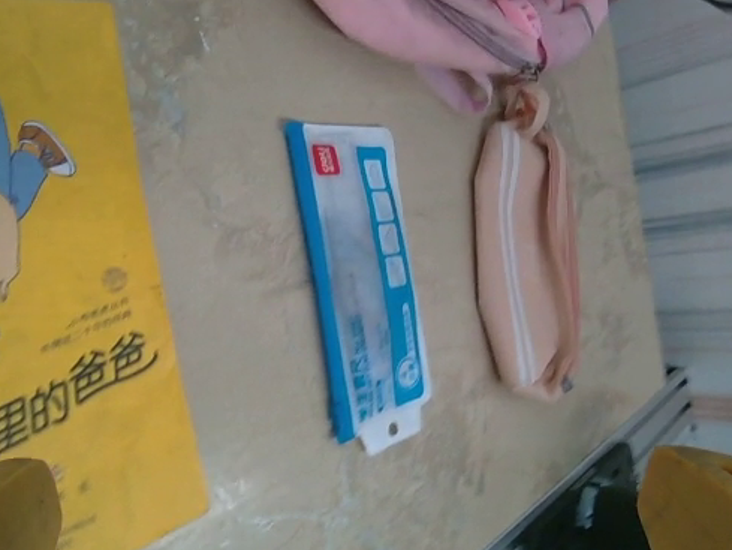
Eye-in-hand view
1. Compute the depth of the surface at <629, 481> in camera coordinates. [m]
About 0.552 m.
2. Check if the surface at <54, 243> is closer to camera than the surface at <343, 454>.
Yes.
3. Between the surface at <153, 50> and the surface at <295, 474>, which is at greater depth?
The surface at <295, 474>.
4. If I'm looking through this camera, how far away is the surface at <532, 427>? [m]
About 0.473 m.
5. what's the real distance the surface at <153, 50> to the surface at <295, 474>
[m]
About 0.217 m.
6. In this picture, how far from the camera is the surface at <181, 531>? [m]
About 0.254 m.
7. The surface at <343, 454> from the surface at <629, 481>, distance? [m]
About 0.352 m.
